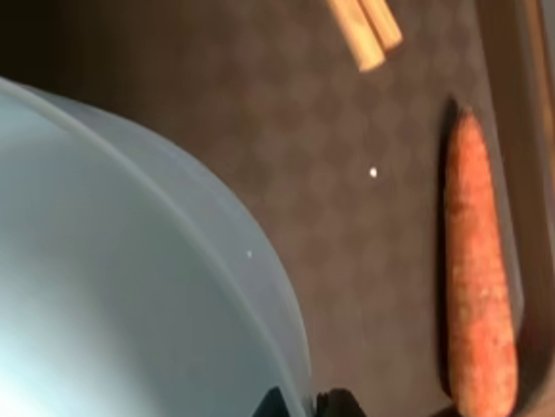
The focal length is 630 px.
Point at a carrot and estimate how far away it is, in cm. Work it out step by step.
Position in the image: (482, 373)
Edges: (447, 271), (501, 266)
Size in pixels = √((501 − 447)² + (271 − 266)²) = 54 px
Real size ≈ 2.1 cm
Distance from the camera = focal length × real size / size in pixels = 630 × 2.1 / 54 = 24.5 cm
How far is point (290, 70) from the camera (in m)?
0.231
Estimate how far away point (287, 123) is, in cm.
23.1
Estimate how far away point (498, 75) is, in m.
0.274
